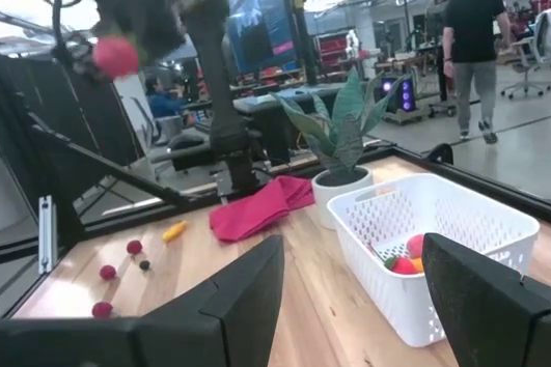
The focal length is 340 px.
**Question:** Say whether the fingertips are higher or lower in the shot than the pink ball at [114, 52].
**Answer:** lower

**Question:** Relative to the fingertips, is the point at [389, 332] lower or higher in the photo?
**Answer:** lower

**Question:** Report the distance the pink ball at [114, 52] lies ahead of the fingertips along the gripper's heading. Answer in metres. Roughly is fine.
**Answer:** 0.27 metres

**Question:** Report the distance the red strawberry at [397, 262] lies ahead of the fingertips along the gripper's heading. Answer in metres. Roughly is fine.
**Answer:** 0.21 metres

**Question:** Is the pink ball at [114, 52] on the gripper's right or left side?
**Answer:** left

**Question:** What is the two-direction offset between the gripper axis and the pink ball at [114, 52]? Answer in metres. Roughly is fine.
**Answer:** left: 0.22 metres, up: 0.07 metres

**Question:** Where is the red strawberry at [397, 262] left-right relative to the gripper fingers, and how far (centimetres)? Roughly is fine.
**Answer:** right: 7 centimetres

